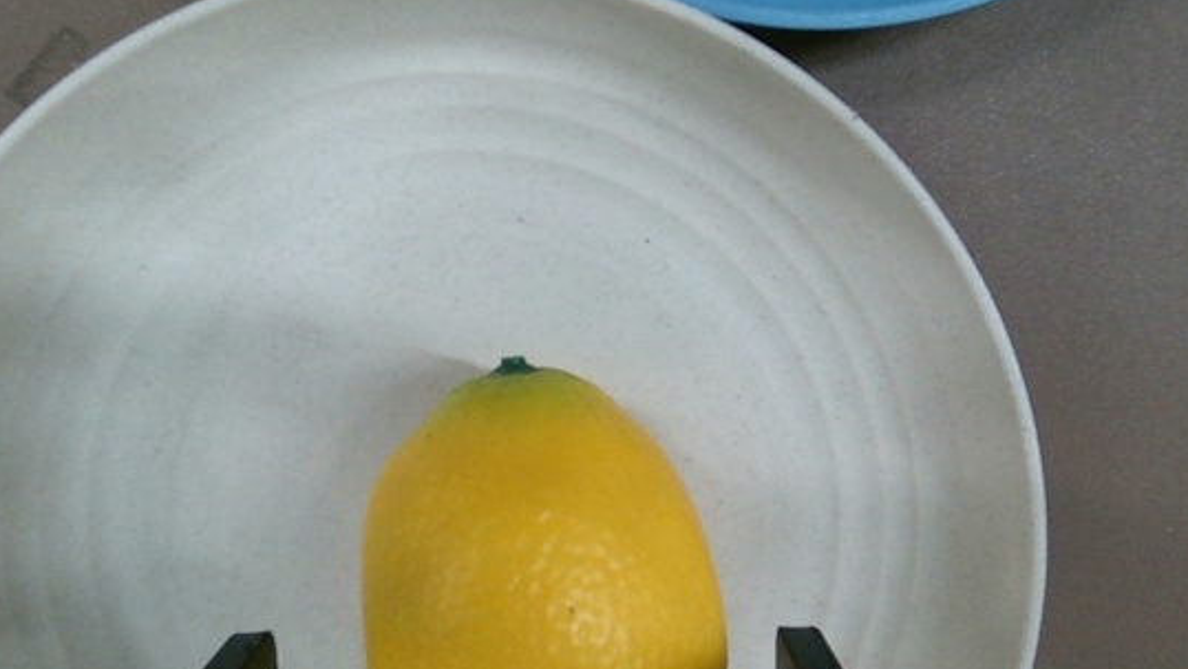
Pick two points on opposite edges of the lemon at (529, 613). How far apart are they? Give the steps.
True size ≈ 6.0 cm
Edges: (365, 613), (725, 613)
Size in pixels = 725 − 365 = 360 px
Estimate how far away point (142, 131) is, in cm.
15.5
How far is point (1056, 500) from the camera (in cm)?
19.5
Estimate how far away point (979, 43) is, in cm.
18.3
